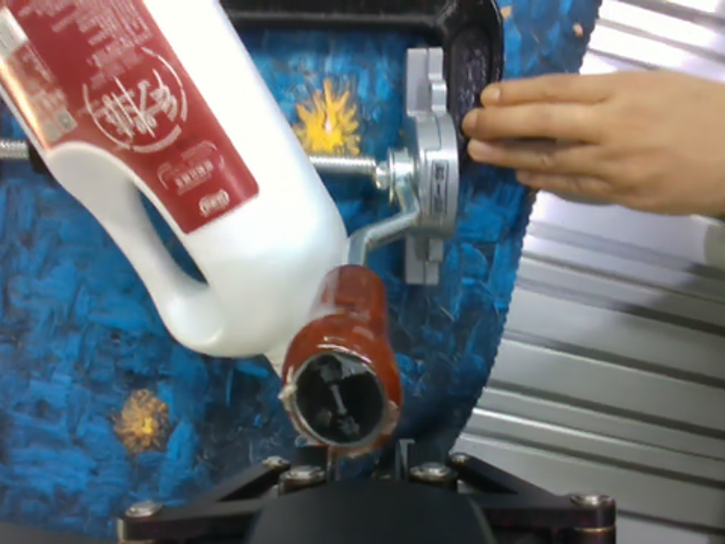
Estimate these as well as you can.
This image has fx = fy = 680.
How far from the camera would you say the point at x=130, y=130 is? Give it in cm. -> ~33.4 centimetres
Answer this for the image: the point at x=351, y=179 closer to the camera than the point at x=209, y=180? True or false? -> False
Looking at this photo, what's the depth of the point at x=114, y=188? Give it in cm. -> ~36.9 centimetres
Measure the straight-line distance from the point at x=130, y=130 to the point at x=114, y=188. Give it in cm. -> ~4.7 centimetres
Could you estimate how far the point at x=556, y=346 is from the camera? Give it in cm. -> ~49.9 centimetres
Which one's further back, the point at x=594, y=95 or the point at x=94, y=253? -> The point at x=94, y=253
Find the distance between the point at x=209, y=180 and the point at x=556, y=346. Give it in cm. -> ~28.7 centimetres
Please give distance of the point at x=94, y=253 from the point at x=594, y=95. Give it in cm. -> ~33.6 centimetres
